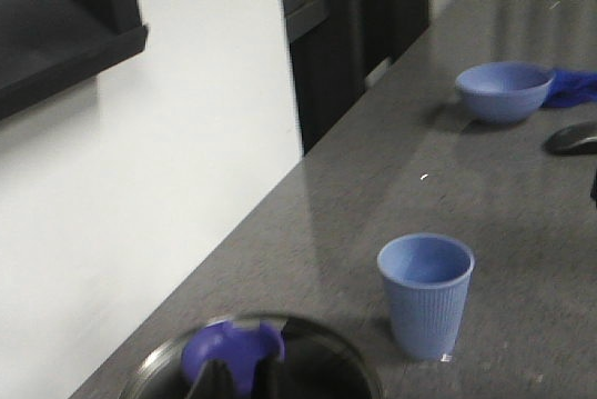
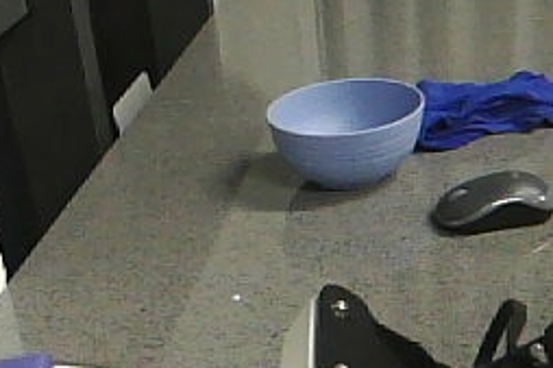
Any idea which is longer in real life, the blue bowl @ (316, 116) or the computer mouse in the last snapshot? blue bowl
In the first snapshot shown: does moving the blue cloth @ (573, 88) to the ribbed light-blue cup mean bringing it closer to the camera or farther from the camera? closer
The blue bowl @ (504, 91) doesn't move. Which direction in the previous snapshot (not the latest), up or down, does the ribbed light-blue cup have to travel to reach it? up
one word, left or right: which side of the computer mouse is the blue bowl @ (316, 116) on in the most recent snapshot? left
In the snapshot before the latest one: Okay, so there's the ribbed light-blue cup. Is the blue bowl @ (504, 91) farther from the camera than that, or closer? farther
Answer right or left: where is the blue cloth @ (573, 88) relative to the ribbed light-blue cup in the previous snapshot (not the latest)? right
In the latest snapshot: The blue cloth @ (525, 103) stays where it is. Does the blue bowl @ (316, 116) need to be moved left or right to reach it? right
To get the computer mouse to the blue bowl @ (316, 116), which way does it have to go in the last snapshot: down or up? up
